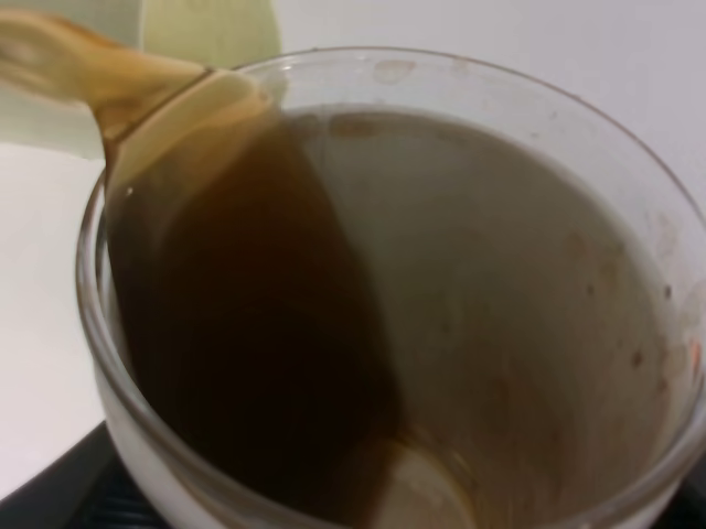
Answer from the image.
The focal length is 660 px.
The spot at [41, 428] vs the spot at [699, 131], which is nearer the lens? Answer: the spot at [41, 428]
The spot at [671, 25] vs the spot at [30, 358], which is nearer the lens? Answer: the spot at [30, 358]
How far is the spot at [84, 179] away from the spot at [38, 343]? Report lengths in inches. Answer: about 2.7 inches
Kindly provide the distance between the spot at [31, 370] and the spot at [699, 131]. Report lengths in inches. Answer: about 13.2 inches
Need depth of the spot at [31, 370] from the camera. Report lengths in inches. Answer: about 10.2 inches
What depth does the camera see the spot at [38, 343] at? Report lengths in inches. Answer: about 10.3 inches
